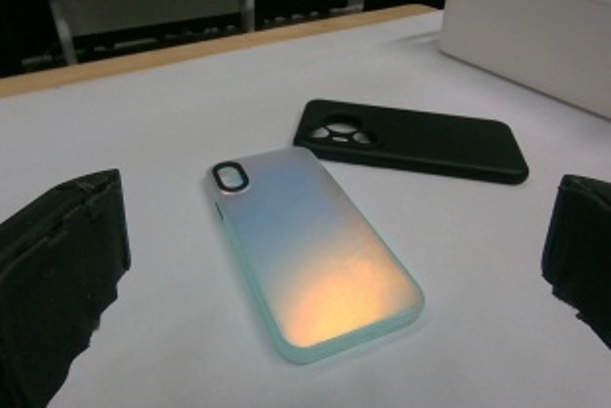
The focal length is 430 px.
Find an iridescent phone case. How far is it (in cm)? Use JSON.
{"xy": [312, 252], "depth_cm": 23.0}
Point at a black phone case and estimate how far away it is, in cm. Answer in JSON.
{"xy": [414, 140], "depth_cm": 31.2}
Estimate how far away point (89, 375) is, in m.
0.172
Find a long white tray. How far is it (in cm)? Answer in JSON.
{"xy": [582, 30], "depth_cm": 36.0}
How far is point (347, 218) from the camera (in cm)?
25.1
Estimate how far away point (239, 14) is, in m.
1.895
